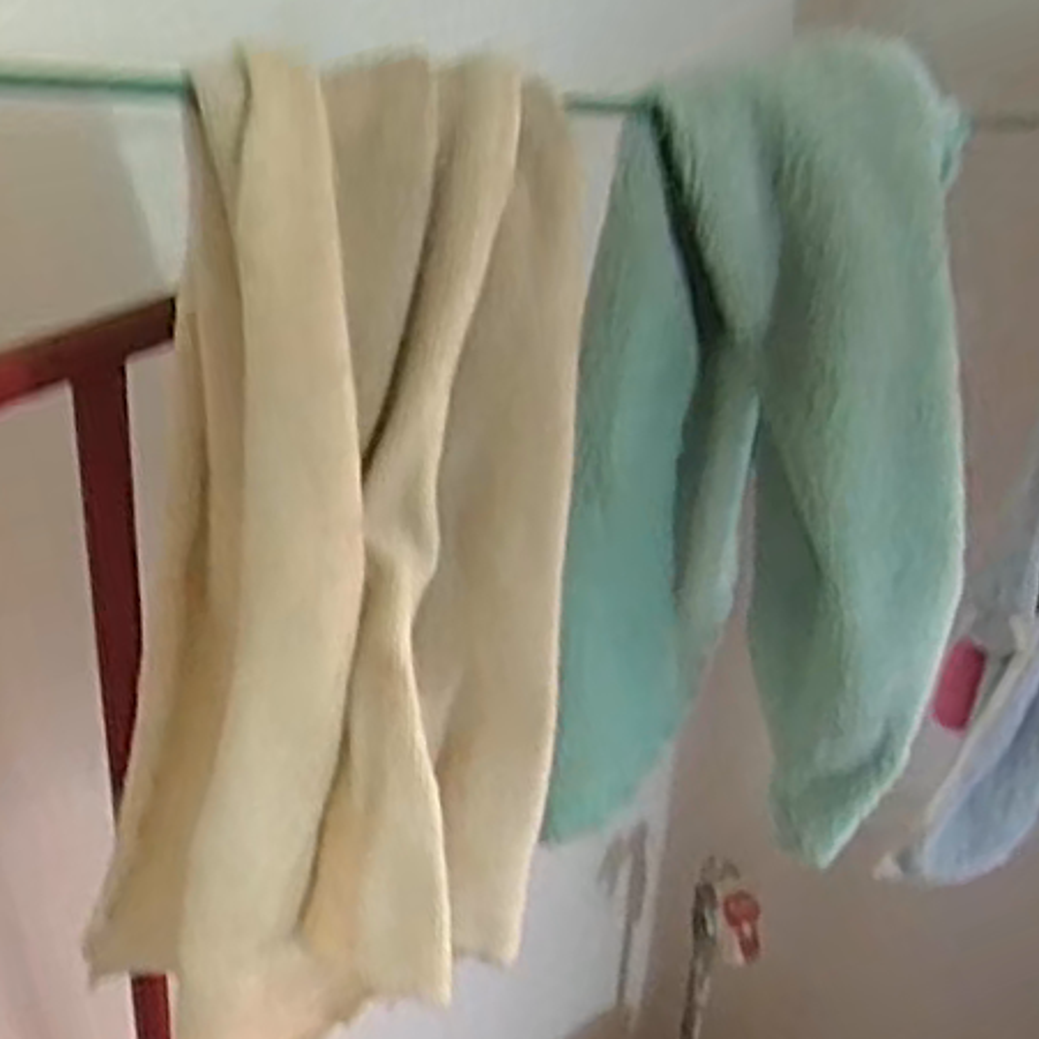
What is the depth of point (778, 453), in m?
0.361
